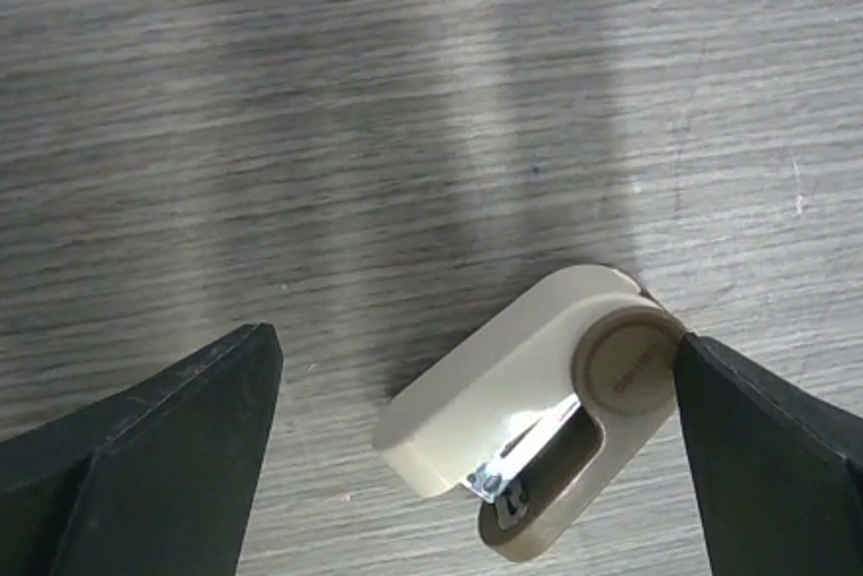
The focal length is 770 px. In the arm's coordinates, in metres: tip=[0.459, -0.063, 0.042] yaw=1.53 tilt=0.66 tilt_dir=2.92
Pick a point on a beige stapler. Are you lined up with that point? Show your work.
Beige stapler: pixel (525, 405)
Going straight down, the gripper lands at: (461, 307)
Gap right in the picture: about 0.011 m
Gap up in the picture: about -0.014 m
Picture right, in the arm's axes = (cos(yaw), sin(yaw)) = (cos(1.53), sin(1.53)) = (0.041, 0.999)
Picture up, in the arm's axes = (-sin(yaw), cos(yaw)) = (-0.999, 0.041)
Move = gap right * picture right + gap up * picture up = 0.011 * (0.041, 0.999) + (-0.014) * (-0.999, 0.041) = (0.014, 0.010) m
Target = tip + move = (0.459, -0.063) + (0.014, 0.010) = (0.473, -0.053) m
Distance to move = sqrt(0.014^2 + 0.010^2) = 0.017 m
Lined up (within 0.02 m)? 0.017 < 0.02, so yes
